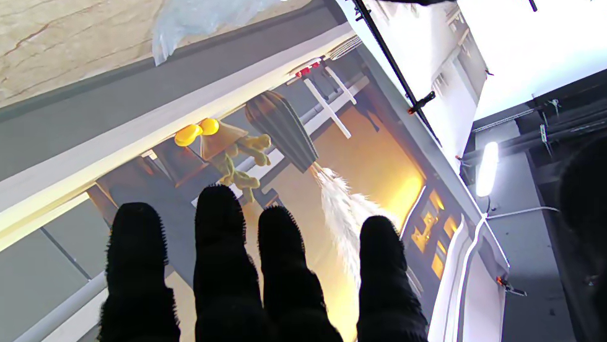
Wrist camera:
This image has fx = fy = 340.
Which has the lower depth value, the spot at pixel (11,131) or the spot at pixel (314,84)?
=> The spot at pixel (11,131).
dist the spot at pixel (269,23) to the spot at pixel (11,131)?
=> 59.7 cm.
I'd like the distance from the camera to the spot at pixel (425,172).
=> 109.2 cm.
For the spot at pixel (315,243) and the spot at pixel (269,23), which is farther from the camera?
=> The spot at pixel (269,23).
